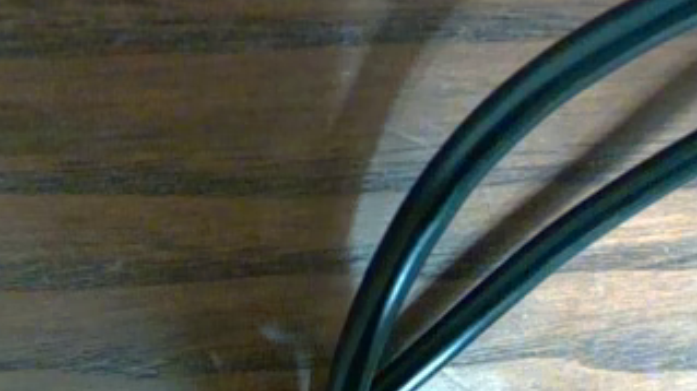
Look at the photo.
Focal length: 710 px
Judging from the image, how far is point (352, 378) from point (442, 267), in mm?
17mm
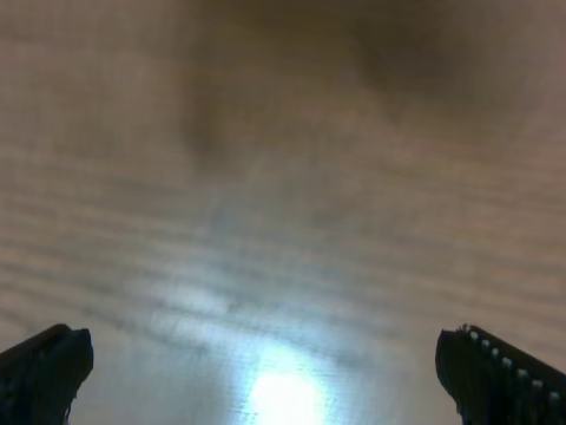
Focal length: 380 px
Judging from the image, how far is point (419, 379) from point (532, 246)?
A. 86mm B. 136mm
A. 86mm
